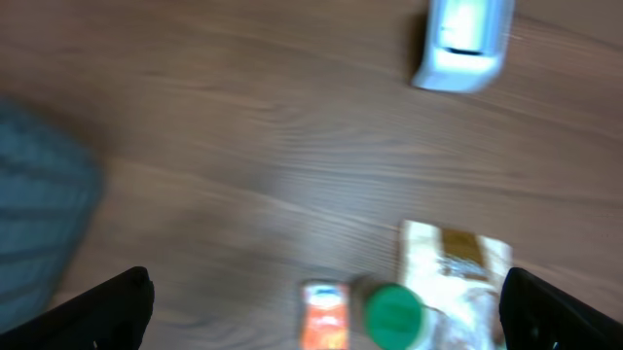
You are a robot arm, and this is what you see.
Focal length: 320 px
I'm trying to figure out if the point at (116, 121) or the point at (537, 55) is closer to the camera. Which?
The point at (116, 121)

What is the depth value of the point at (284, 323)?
38.9 cm

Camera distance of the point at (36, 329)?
6.0 cm

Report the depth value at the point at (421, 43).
47.2 cm

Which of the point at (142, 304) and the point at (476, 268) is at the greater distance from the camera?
The point at (476, 268)

